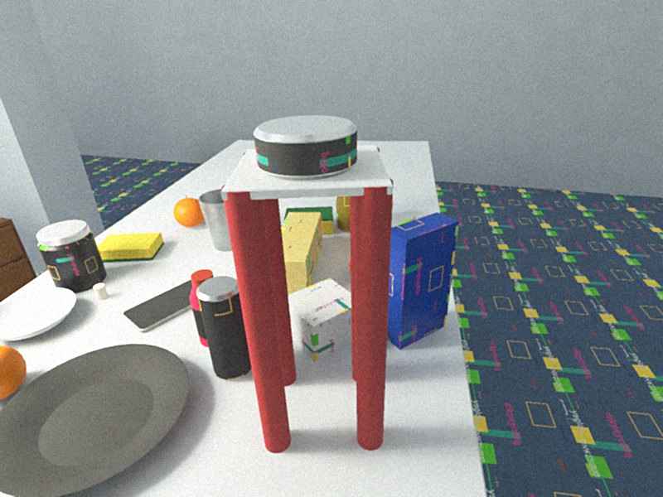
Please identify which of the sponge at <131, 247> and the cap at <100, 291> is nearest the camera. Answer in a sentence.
The cap is the nearer one.
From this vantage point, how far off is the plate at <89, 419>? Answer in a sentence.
The plate at <89, 419> sits about 491 millimeters away.
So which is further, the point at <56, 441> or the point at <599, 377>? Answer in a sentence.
My answer is the point at <599, 377>.
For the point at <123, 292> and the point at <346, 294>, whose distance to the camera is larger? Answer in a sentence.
The point at <123, 292> is further.
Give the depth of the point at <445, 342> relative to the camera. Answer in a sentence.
I'd say 594 millimeters.
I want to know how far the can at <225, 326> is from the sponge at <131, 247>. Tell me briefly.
Somewhere around 438 millimeters.
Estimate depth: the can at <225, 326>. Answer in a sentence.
I'd say 497 millimeters.
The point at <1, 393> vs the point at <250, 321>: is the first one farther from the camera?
Yes.
